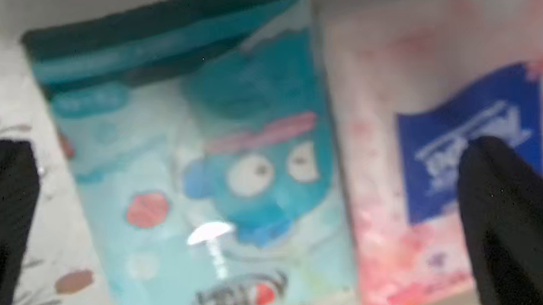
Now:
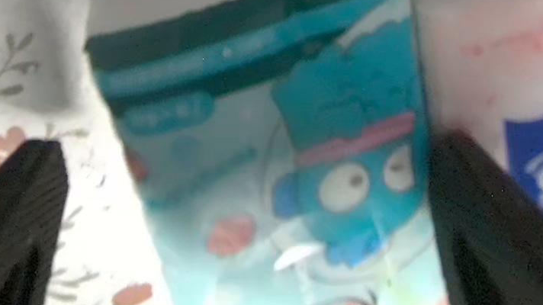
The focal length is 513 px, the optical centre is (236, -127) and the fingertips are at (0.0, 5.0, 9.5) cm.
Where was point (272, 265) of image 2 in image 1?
[186, 240]
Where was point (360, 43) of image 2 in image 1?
[261, 48]
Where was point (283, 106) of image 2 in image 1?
[191, 99]
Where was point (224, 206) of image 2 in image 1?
[140, 184]
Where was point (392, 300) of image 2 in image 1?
[301, 280]
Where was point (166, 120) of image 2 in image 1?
[88, 105]
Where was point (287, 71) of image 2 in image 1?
[196, 68]
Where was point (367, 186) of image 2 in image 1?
[271, 176]
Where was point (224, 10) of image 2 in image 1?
[142, 13]
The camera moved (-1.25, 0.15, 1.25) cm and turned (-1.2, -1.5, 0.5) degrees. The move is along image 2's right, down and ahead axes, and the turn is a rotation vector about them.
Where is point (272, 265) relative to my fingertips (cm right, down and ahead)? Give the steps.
In image 1: (186, 240)
Lens distortion: small
Corrected for the turn = (186, 240) rotated by (1.2, 1.5, -0.5) degrees = (203, 224)
Shift in x = 203 - 272 = -69 px
Pixels from centre = 203 - 236 = -33 px
Depth = (focal length * move right - pixels from centre * move ahead) / shift = (513 * (-1.25) - (-33) * 1.25) / (-69) = (-641.25 - (-41.25)) / (-69) = -600 / (-69) = 8.7 cm
Right of the camera: about 0.6 cm
Down from the camera: about 6.2 cm
From the fingertips = (right, down, depth) - fingertips = (0.6, 6.2, 8.7) - (0.0, 5.0, 9.5) = (0.6, 1.2, -0.8) cm
Between the fingers? yes
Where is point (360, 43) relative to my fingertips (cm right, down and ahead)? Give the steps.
In image 1: (261, 48)
Lens distortion: small
Corrected for the turn = (261, 48) rotated by (1.2, 1.5, -0.5) degrees = (276, 36)
Shift in x = 276 - 360 = -84 px
Pixels from centre = 276 - 236 = 40 px
Depth = (focal length * move right - pixels from centre * move ahead) / shift = (513 * (-1.25) - 40 * 1.25) / (-84) = (-641.25 - 50) / (-84) = -691.25 / (-84) = 8.2 cm
Right of the camera = (x - centre x) * depth / focal length = (360 - 236) * 8.2 / 513 = 2.0 cm
Down from the camera = (y - centre y) * depth / focal length = (43 - (-127)) * 8.2 / 513 = 2.7 cm
From the fingertips = (right, down, depth) - fingertips = (2.0, 2.7, 8.2) - (0.0, 5.0, 9.5) = (2.0, -2.3, -1.3) cm
Between the fingers? no
